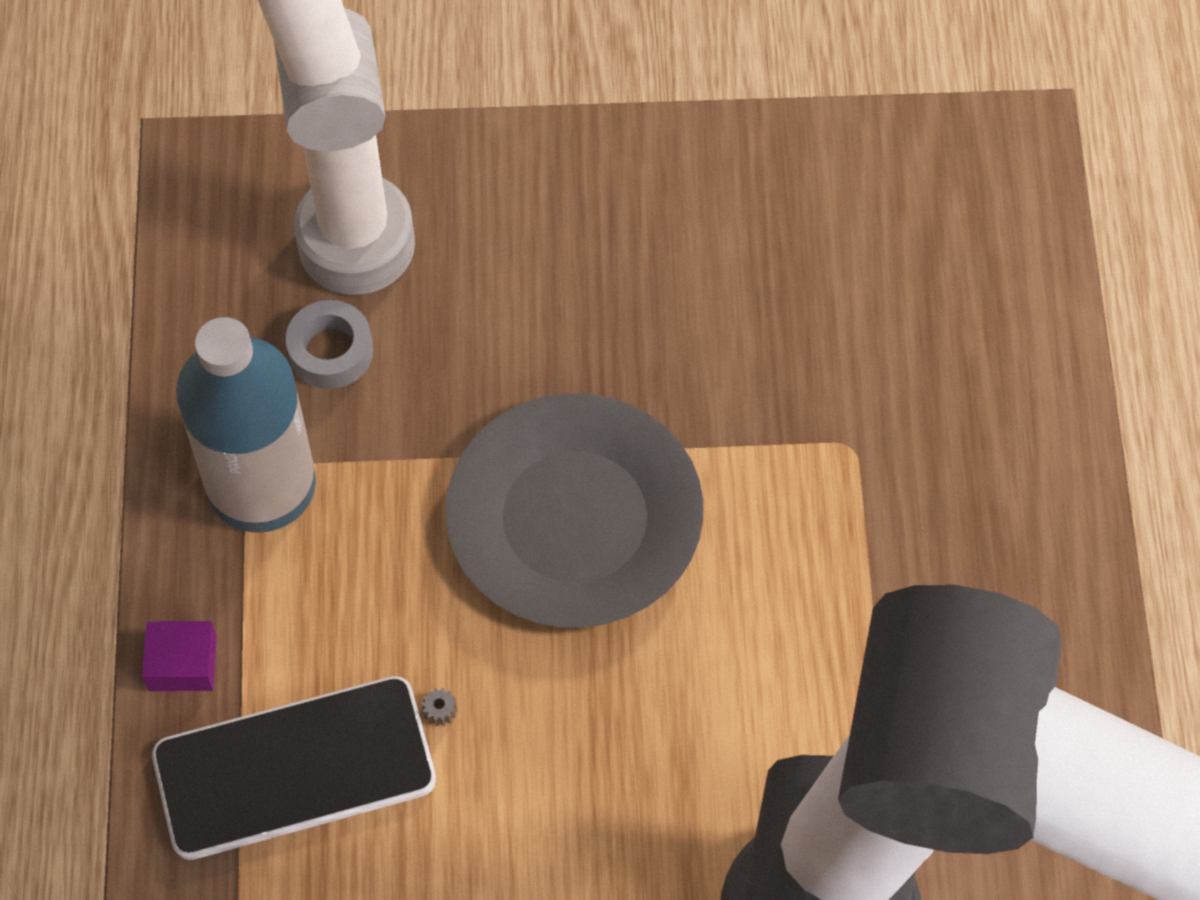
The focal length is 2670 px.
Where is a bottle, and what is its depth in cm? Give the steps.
Position in the image: (246, 428)
Opposite edges: (189, 438), (300, 410)
Apparent size = √((300 - 189)² + (438 - 410)²) = 114 px
Physical size ≈ 6.5 cm
Distance from the camera = focal length · physical size / apparent size = 2670 · 6.5 / 114 = 152.2 cm
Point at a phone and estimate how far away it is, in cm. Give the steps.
Position in the image: (292, 767)
Opposite edges: (163, 803), (423, 731)
Apparent size = √((423 - 163)² + (803 - 731)²) = 270 px
Physical size ≈ 15.4 cm
Distance from the camera = focal length · physical size / apparent size = 2670 · 15.4 / 270 = 152.3 cm
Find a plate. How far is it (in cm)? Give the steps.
Position in the image: (574, 510)
Opposite edges: (446, 503), (703, 517)
Apparent size = √((703 - 446)² + (517 - 503)²) = 257 px
Physical size ≈ 15.5 cm
Distance from the camera = focal length · physical size / apparent size = 2670 · 15.5 / 257 = 161.0 cm
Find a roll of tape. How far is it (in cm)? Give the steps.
Position in the image: (322, 321)
Opposite edges: (320, 301), (339, 387)
Apparent size = √((339 - 320)² + (387 - 301)²) = 88 px
Physical size ≈ 5.7 cm
Distance from the camera = focal length · physical size / apparent size = 2670 · 5.7 / 88 = 172.9 cm
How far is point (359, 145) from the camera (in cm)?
157.0
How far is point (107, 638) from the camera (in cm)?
235.2
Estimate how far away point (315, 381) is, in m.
1.655
